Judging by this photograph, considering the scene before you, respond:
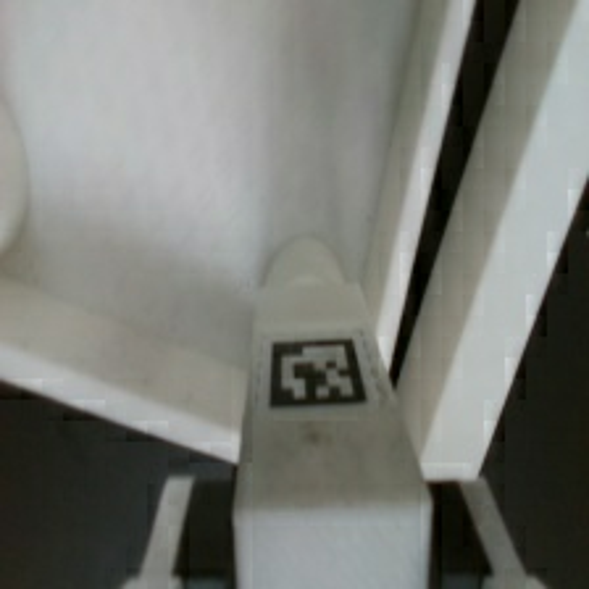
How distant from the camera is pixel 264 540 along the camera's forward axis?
2.42 inches

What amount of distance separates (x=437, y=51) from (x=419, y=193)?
0.074ft

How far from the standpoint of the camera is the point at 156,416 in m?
0.132

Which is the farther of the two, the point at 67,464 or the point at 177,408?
the point at 67,464

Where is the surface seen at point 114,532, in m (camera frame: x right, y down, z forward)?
(-0.078, 0.058, 0.176)

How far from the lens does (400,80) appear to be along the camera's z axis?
142 mm

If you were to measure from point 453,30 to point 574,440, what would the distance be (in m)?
0.121

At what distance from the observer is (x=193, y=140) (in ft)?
0.471

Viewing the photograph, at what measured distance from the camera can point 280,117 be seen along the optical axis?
0.143 metres

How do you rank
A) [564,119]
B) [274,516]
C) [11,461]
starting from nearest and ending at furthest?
[274,516]
[564,119]
[11,461]

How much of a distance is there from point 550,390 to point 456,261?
0.204 ft

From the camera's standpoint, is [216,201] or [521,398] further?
[521,398]

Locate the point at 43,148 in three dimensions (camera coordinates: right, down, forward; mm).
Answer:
(-87, -27, 142)

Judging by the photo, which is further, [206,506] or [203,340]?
[203,340]

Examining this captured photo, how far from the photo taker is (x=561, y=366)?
0.550 ft

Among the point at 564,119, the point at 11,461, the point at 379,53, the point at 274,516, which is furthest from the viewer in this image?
the point at 11,461

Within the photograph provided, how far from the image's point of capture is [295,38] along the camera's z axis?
139mm

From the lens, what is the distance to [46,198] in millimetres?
145

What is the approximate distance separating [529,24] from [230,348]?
0.118m

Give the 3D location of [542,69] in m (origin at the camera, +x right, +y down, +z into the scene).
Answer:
(0.071, -0.036, 0.121)

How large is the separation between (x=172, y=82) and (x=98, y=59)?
2.4 centimetres

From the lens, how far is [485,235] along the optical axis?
0.131 meters

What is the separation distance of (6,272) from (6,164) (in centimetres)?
2.3
